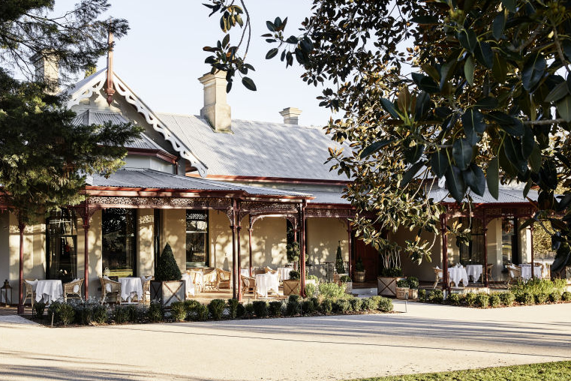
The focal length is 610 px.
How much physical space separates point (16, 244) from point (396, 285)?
37.2 feet

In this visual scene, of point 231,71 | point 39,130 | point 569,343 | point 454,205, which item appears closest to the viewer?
point 231,71

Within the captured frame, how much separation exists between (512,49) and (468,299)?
52.5 feet

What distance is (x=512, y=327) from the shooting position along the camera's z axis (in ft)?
42.5

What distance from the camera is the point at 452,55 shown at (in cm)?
236

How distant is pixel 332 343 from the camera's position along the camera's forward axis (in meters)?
10.7

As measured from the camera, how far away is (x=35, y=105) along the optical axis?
8474 mm

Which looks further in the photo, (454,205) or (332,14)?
(454,205)

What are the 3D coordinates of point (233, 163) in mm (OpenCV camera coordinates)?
(-1931, -986, 22709)

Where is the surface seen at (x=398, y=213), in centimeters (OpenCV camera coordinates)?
(112, 23, 611)

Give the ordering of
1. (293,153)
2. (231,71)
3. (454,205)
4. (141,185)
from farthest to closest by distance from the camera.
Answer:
(293,153) → (454,205) → (141,185) → (231,71)

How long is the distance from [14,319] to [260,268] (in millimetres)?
8666

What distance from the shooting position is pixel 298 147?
26285 mm

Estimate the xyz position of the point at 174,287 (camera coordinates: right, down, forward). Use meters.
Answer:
(-2.80, 2.45, 15.22)

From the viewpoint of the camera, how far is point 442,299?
1824 cm

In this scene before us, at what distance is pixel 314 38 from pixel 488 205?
15.6 meters

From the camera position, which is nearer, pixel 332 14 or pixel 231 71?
pixel 231 71

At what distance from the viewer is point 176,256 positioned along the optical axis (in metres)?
18.3

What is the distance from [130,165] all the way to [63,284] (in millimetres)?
4183

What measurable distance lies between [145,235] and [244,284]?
338cm

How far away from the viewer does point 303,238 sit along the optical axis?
17045mm

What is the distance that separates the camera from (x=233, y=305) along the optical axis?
1436cm
